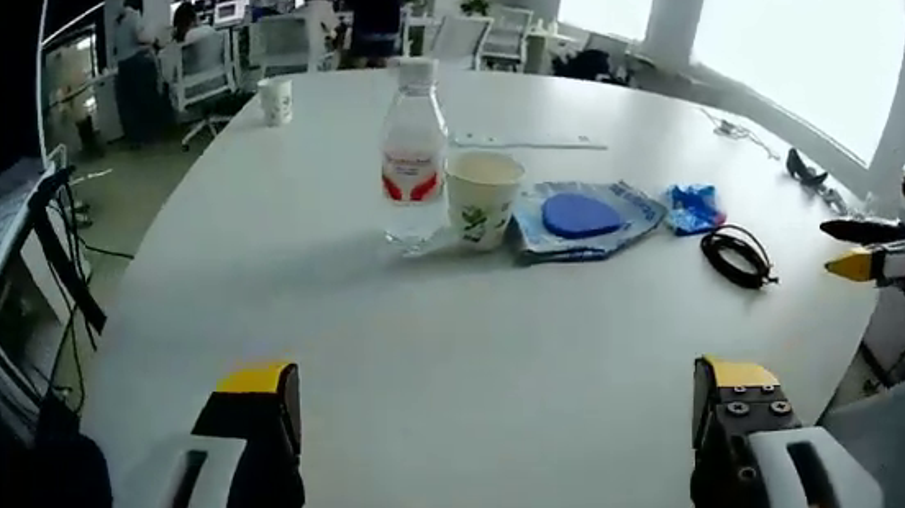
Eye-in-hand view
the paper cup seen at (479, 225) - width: 5.6 cm
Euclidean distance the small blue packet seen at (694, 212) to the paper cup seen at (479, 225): 34.9 cm
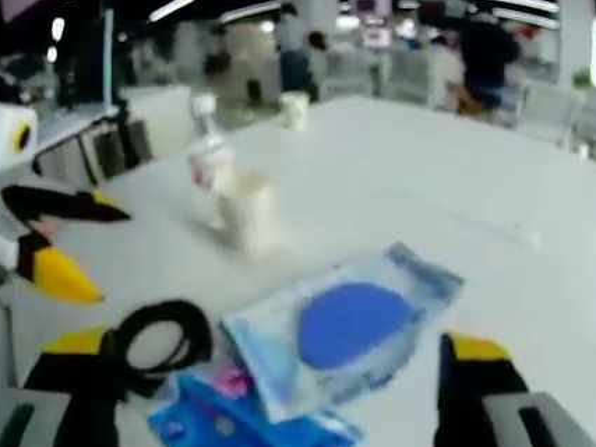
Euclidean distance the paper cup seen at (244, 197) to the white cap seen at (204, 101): 12.8 cm
